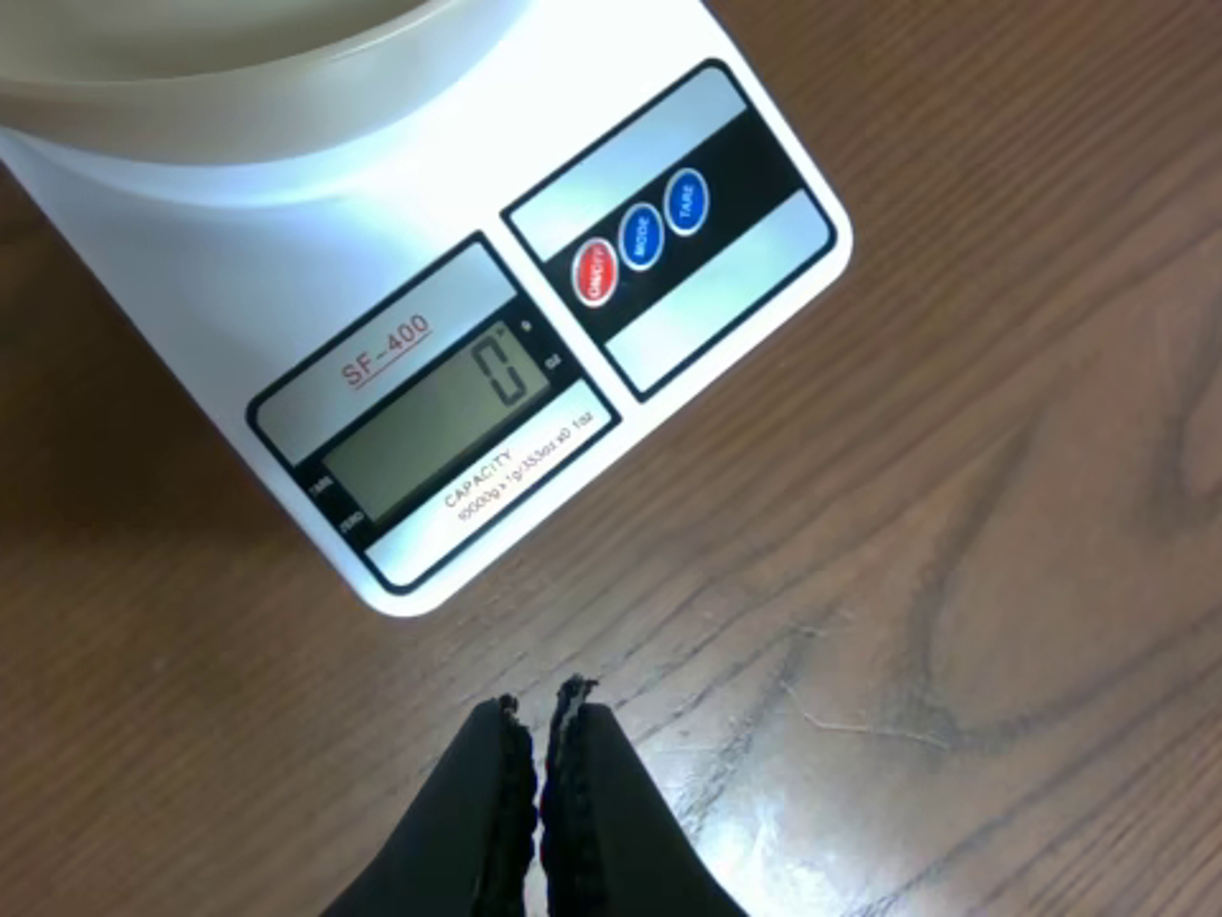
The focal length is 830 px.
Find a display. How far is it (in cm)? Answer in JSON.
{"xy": [456, 406], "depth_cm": 18.9}
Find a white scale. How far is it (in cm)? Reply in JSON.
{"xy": [441, 301], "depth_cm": 18.8}
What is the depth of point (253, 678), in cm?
19.8
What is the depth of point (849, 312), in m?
0.222
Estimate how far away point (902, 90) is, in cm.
22.8
